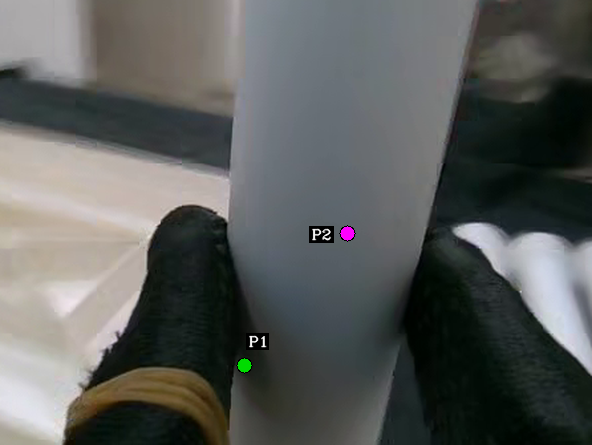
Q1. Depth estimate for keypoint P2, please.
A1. Approximately 73 mm.

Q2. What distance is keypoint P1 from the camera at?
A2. 86 mm or so.

